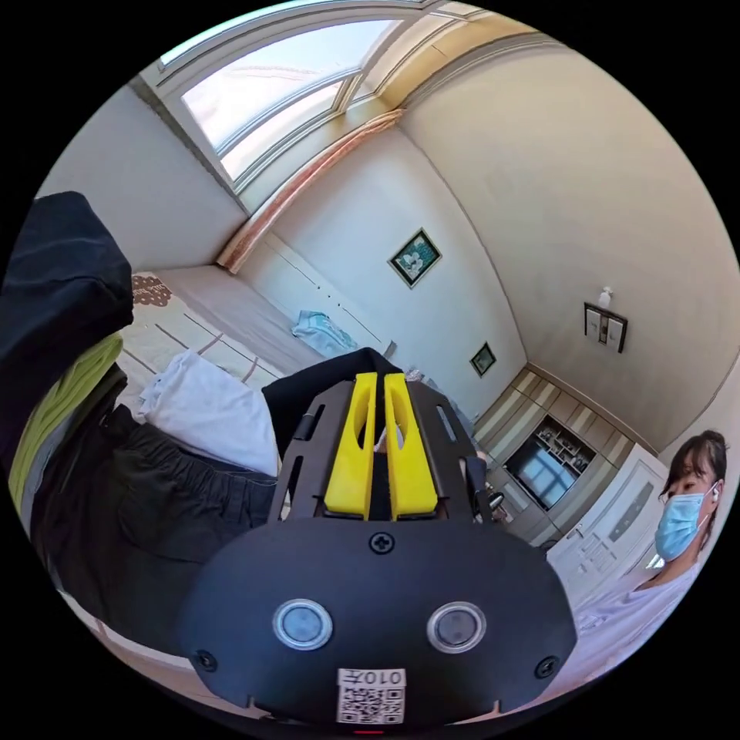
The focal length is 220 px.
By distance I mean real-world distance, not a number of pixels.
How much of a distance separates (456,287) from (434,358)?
0.993 m

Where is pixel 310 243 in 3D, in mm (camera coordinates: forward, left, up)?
(1765, 579, 1268)

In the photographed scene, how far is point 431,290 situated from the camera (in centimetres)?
241.5

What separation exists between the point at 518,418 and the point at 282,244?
177.49 inches

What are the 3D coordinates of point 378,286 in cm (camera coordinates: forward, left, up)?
(219.0, -7.8, 97.3)

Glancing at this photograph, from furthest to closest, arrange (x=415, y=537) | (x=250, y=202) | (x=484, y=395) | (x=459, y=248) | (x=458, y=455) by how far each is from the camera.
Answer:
(x=484, y=395) → (x=459, y=248) → (x=250, y=202) → (x=458, y=455) → (x=415, y=537)

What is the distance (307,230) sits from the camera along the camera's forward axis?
169.7 cm

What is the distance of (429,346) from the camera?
276.9 cm

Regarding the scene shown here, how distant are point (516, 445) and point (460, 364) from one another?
193.9 cm

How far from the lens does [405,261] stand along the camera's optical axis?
7.075 feet

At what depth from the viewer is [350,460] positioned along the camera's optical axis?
75mm

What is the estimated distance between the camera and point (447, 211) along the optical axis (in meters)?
2.014

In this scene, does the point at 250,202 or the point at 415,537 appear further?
the point at 250,202

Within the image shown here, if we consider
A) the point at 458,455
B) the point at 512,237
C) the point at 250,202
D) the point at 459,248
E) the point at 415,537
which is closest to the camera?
the point at 415,537

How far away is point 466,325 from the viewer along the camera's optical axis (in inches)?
111.76

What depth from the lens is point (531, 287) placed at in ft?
7.399

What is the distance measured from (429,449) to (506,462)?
168.70 inches

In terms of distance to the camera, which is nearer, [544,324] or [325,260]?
[325,260]

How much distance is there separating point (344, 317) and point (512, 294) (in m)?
2.538

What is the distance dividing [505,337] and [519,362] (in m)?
0.932

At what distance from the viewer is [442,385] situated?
10.388 ft

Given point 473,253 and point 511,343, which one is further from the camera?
point 511,343

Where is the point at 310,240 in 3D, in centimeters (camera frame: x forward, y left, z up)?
(175.3, 57.9, 129.6)
